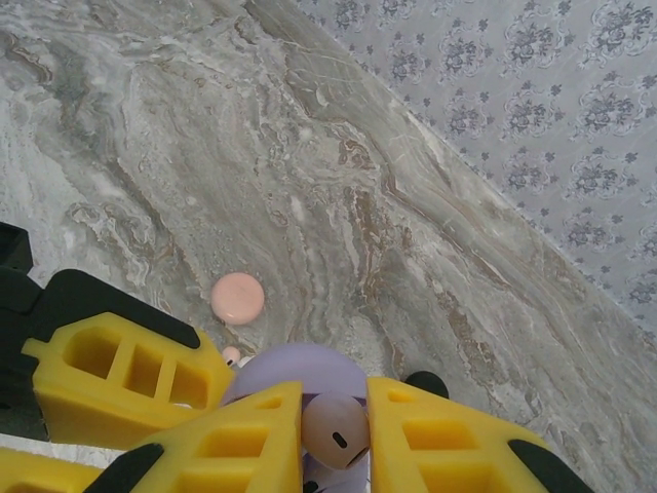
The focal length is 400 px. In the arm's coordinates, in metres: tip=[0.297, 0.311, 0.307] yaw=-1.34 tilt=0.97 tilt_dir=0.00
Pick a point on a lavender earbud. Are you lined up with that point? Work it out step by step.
Lavender earbud: pixel (334, 431)
Going straight down, the gripper lands at: (334, 398)
Error right in the picture ≈ -0.002 m
Error up in the picture ≈ -0.007 m
Picture right, in the arm's axes = (cos(yaw), sin(yaw)) = (cos(-1.34), sin(-1.34)) = (0.229, -0.973)
Picture up, in the arm's axes = (-sin(yaw), cos(yaw)) = (0.973, 0.229)
Move = error right × picture right + error up × picture up = -0.002 × (0.229, -0.973) + (-0.007) × (0.973, 0.229) = (-0.007, 0.000) m
New position = tip + move = (0.297, 0.311) + (-0.007, 0.000) = (0.290, 0.311) m
Distance to move = √((-0.007)² + 0.000²) = 0.007 m
Lined up (within 0.02 m)? 0.007 < 0.02, so yes
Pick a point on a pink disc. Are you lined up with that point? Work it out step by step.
Pink disc: pixel (237, 298)
Going straight down, the gripper lands at: (334, 398)
Error right in the picture ≈ -0.003 m
Error up in the picture ≈ 0.122 m
Picture right, in the arm's axes = (cos(yaw), sin(yaw)) = (cos(-1.34), sin(-1.34)) = (0.229, -0.973)
Picture up, in the arm's axes = (-sin(yaw), cos(yaw)) = (0.973, 0.229)
Move = error right × picture right + error up × picture up = -0.003 × (0.229, -0.973) + 0.122 × (0.973, 0.229) = (0.118, 0.031) m
New position = tip + move = (0.297, 0.311) + (0.118, 0.031) = (0.415, 0.342) m
Distance to move = √(0.118² + 0.031²) = 0.122 m
Lined up (within 0.02 m)? 0.122 ≥ 0.02, so no
